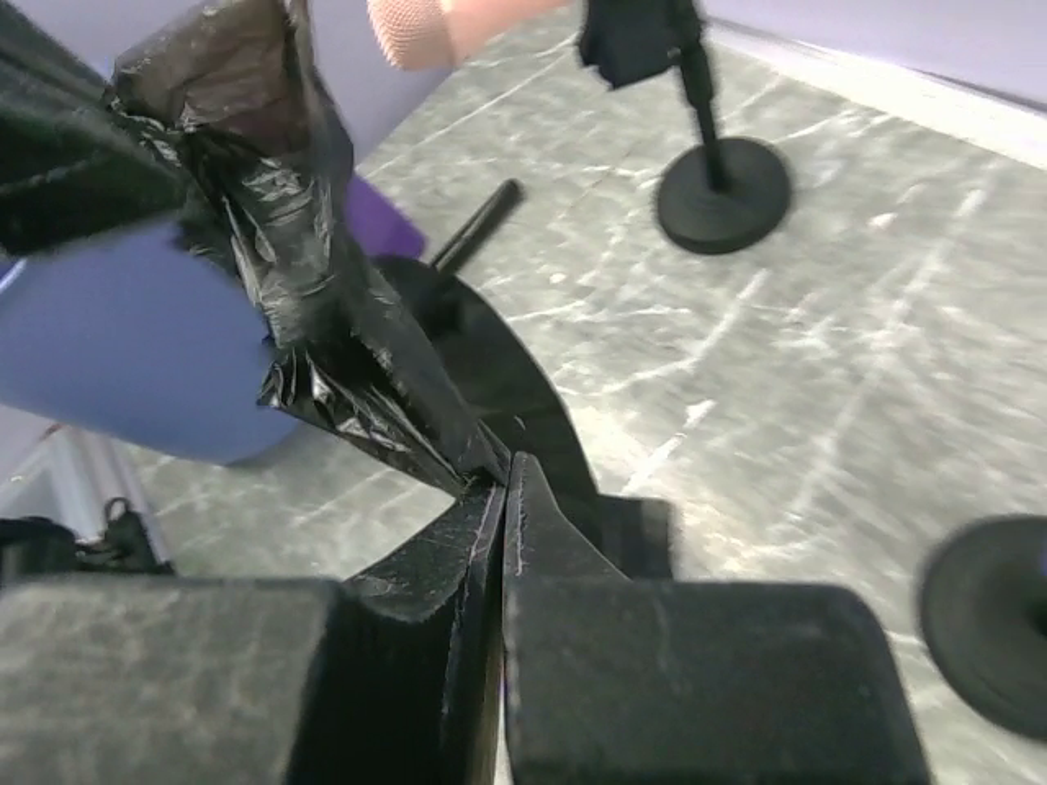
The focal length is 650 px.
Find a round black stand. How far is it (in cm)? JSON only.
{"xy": [984, 592], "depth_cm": 34.3}
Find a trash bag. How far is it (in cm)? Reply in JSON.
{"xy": [216, 115], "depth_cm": 17.7}
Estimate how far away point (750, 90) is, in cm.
56.8
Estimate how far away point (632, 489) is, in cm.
45.6
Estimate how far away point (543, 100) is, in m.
0.664
